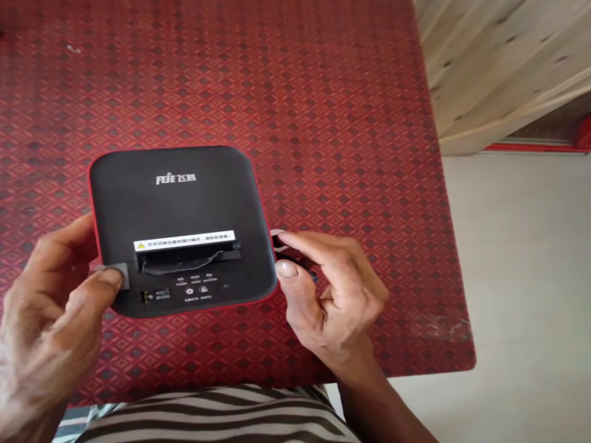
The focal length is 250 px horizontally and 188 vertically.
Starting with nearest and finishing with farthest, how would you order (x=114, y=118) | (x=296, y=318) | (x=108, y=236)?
(x=108, y=236) → (x=296, y=318) → (x=114, y=118)

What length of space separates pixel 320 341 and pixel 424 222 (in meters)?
0.262

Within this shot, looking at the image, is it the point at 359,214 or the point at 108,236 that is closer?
the point at 108,236

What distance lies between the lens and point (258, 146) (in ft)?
1.036

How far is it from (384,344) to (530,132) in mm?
1960

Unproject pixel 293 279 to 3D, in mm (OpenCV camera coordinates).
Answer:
(-2, 52, 169)

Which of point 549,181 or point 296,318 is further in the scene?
point 549,181

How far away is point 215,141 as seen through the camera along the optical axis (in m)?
0.296

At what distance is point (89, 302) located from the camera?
109 mm

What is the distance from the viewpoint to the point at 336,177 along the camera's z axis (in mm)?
346

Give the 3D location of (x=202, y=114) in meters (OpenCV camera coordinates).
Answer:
(-0.114, -0.171, 0.300)

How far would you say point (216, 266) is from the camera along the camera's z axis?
17.0cm

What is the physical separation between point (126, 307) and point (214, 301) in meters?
0.060

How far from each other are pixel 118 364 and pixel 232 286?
18.3 cm

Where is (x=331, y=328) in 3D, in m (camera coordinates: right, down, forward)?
(0.024, 0.101, 0.179)

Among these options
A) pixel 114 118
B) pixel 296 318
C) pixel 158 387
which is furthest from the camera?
pixel 114 118

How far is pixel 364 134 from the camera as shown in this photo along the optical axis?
377 mm

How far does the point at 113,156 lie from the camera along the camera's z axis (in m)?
0.158

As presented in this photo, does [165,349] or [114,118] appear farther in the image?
[114,118]

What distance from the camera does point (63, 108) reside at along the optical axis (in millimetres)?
239

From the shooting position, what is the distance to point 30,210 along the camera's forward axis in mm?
201

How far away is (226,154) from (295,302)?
0.153 meters

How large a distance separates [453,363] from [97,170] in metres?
0.467
